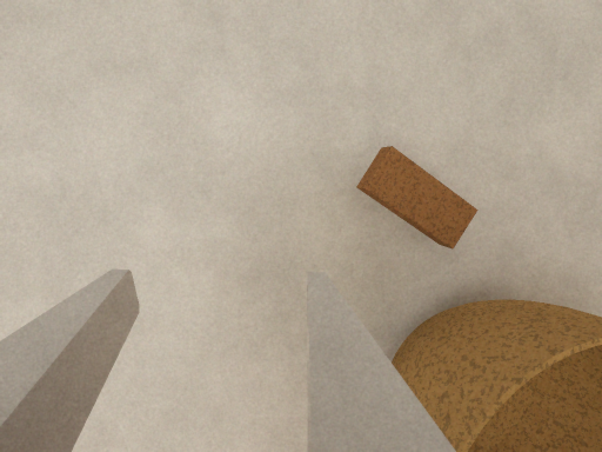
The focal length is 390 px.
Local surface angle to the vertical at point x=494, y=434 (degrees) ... 90
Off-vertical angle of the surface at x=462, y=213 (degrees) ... 90
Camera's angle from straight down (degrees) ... 14
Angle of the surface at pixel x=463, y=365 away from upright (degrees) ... 3
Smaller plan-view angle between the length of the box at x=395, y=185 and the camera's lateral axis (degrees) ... 33
